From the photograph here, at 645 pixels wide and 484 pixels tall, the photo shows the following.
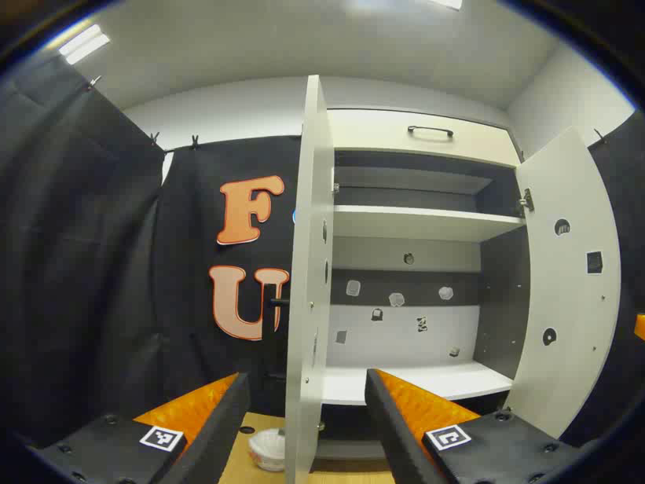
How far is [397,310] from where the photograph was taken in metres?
0.718

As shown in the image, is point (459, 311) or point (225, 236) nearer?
point (459, 311)

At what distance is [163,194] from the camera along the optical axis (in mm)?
997

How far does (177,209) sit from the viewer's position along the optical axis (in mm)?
997

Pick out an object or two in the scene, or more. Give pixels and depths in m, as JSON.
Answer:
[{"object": "white shoe", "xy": [268, 449], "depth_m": 0.433}]

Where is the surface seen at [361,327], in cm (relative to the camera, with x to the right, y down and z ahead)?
(12.3, 29.3, 72.0)

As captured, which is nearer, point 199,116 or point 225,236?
point 225,236

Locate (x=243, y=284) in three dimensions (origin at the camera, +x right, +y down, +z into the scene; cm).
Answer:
(-30.2, 18.1, 91.9)

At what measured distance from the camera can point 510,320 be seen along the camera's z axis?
511 millimetres

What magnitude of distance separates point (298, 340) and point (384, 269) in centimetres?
58.8

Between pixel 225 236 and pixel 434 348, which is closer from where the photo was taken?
pixel 434 348

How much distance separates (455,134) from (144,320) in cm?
131.7

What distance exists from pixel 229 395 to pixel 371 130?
62.9cm

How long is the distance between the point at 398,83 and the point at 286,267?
172.7 cm

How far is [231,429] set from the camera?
83 mm

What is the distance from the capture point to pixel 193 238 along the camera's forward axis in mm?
994

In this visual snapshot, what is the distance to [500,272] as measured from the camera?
596 millimetres

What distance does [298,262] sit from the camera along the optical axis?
22.5 centimetres
